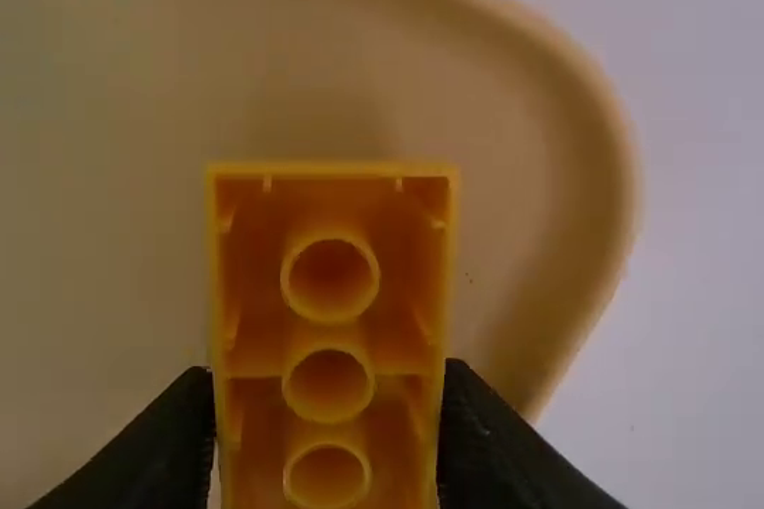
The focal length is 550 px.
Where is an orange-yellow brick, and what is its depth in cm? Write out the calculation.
Location: (229, 316)
Opposite edges: (211, 345), (444, 345)
Size in pixels = 444 - 211 = 233 px
Actual size ~ 3.3 cm
Distance from the camera = focal length * actual size / size in pixels = 550 * 3.3 / 233 = 7.8 cm
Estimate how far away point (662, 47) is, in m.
0.091
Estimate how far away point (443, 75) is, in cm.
8.8
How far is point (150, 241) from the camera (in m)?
0.096
